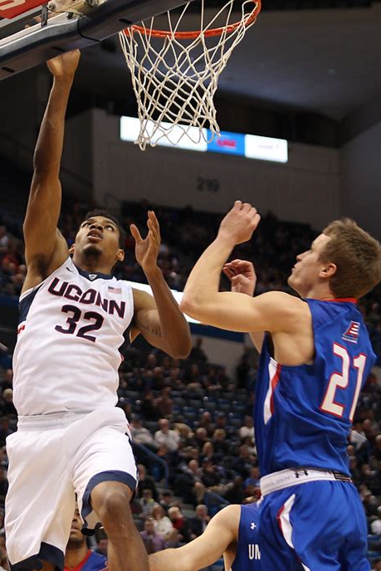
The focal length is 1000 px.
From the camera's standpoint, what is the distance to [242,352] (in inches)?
805

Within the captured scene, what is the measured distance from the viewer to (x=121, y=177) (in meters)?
23.6

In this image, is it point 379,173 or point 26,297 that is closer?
point 26,297

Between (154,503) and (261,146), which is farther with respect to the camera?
(261,146)

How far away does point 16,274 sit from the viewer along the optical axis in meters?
16.0

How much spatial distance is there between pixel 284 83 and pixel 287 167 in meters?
2.81

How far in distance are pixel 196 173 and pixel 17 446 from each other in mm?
20620

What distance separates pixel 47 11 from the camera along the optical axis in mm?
4404

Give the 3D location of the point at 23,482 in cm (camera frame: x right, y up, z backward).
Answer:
(-74, -87, -440)

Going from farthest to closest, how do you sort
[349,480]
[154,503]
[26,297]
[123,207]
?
[123,207]
[154,503]
[26,297]
[349,480]

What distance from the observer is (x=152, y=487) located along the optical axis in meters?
12.4

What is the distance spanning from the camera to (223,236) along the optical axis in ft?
13.4

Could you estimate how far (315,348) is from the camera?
155 inches

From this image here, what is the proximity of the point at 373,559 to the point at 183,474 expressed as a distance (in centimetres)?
283

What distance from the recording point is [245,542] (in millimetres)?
4624

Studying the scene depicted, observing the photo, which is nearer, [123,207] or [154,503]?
[154,503]

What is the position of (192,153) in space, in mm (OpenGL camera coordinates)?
(62, 3299, -24834)

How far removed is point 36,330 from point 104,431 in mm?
582

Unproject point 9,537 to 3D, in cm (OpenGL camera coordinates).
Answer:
(-79, -110, -437)

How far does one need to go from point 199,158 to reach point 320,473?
21389 mm

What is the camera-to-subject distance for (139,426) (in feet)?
44.6

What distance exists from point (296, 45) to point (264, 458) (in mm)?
18516

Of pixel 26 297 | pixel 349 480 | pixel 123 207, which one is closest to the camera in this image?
pixel 349 480
